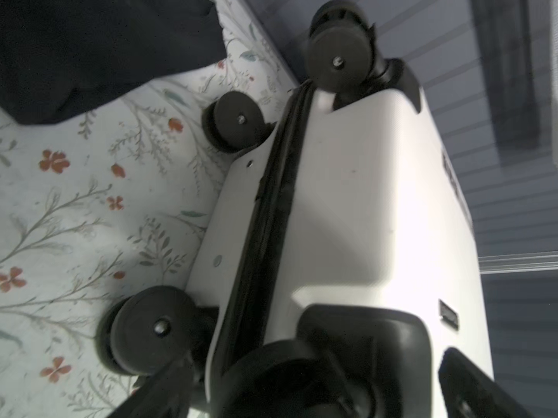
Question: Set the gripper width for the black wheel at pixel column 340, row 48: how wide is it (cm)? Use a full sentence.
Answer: In reality, the black wheel at pixel column 340, row 48 is 5.8 centimetres wide.

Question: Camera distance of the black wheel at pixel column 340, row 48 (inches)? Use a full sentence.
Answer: From where the picture was taken, the black wheel at pixel column 340, row 48 is about 8.8 inches away.

